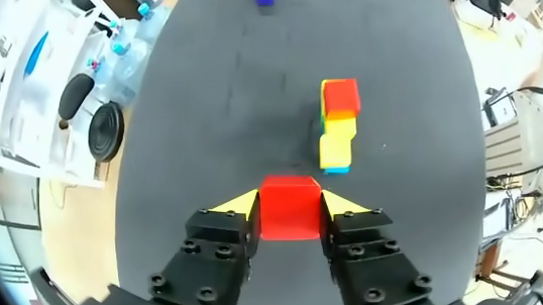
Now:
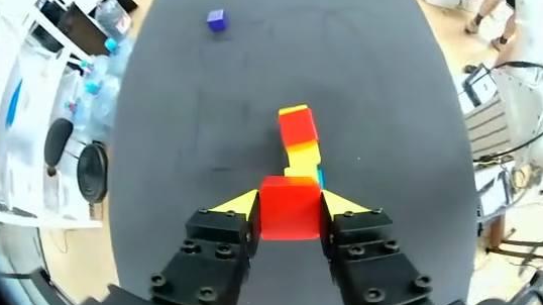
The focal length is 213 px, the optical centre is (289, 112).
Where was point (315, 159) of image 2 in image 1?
[351, 132]
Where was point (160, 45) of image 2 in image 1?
[202, 11]
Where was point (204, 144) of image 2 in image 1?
[235, 110]
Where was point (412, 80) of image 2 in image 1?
[441, 84]
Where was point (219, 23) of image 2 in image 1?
out of view
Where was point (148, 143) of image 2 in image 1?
[176, 102]
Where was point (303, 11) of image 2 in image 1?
[348, 1]
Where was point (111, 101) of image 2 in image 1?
[137, 64]
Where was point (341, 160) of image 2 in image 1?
[368, 145]
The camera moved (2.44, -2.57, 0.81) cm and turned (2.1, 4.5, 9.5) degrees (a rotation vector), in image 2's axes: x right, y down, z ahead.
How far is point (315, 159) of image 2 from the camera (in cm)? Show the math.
In image 1: (351, 132)
Lens distortion: small
With the camera's turn undone = (351, 132) rotated by (-2.1, -4.5, -9.5) degrees = (336, 130)
Shift in y = 130 - 159 = -29 px
Pixels from centre = 130 - 112 = 18 px
Depth = (focal length * move down - pixels from centre * move ahead) / shift = (213 * (-2.57) - 18 * 0.81) / (-29) = (-547.41 - 14.58) / (-29) = -561.99 / (-29) = 19.4 cm
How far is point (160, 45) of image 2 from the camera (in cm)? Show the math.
In image 1: (202, 11)
Lens distortion: too large to triangulate
Depth: about 38.5 cm
